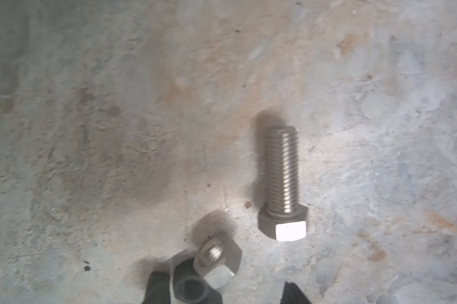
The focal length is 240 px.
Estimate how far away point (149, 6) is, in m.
0.097
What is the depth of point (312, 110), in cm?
11.8
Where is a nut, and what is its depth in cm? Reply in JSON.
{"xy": [220, 254], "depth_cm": 13.0}
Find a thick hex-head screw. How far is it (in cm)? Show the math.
Position in the image: (283, 214)
Opposite edges: (281, 240), (289, 126)
Span in pixels = √((289 − 281)² + (240 − 126)²) = 114 px
True span ≈ 5.4 cm
Distance from the camera = focal length × true span / span in pixels = 240 × 5.4 / 114 = 11.4 cm
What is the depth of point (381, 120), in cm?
12.3
